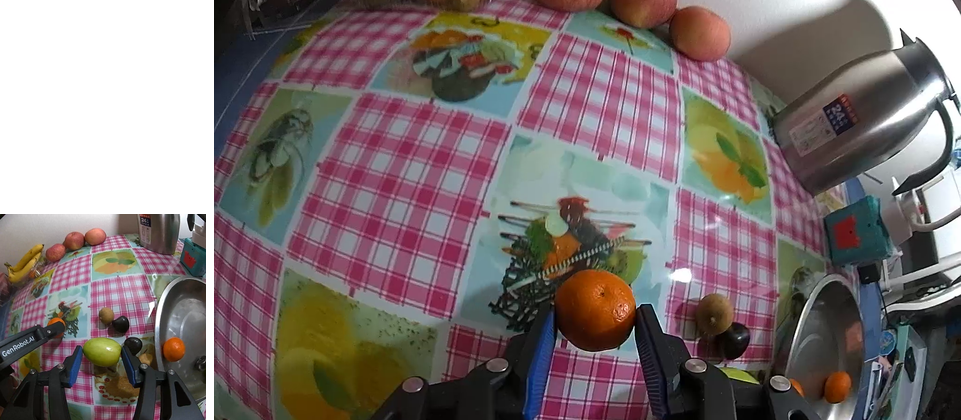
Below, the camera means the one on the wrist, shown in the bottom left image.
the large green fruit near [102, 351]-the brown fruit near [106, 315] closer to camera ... large green fruit
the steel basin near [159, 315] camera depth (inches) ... 4.6
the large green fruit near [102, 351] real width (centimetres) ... 5.0
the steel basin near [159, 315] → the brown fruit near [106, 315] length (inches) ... 3.1
